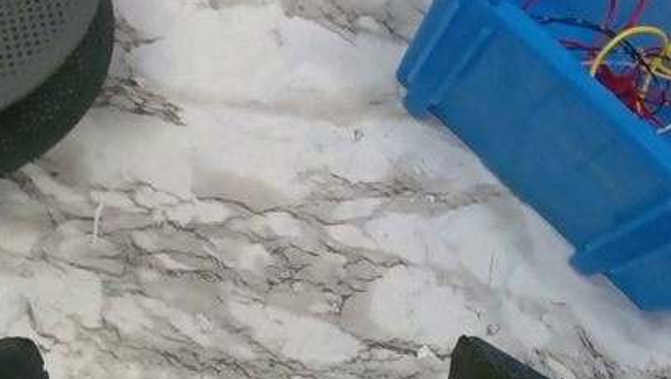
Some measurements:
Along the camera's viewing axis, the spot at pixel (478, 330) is 0.404 m out.
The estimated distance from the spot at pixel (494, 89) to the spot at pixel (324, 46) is 0.115 m.
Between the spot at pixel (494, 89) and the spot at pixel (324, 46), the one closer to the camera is the spot at pixel (494, 89).
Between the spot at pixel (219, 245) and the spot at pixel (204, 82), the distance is 0.101 m.
